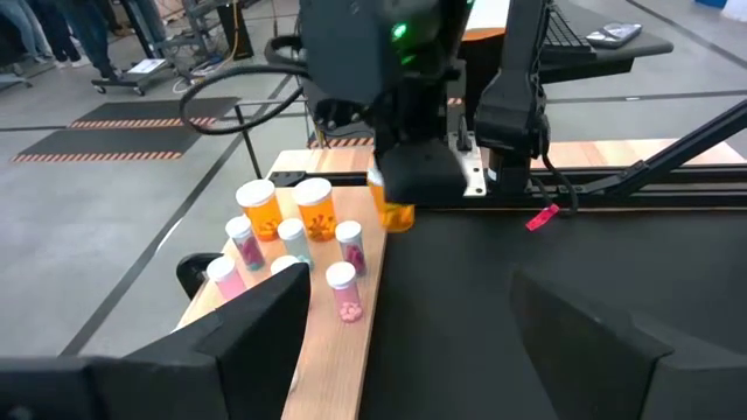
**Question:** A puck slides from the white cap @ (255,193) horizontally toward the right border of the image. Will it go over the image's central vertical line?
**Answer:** Yes

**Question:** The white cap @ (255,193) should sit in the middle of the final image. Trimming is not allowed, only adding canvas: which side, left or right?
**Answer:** Left

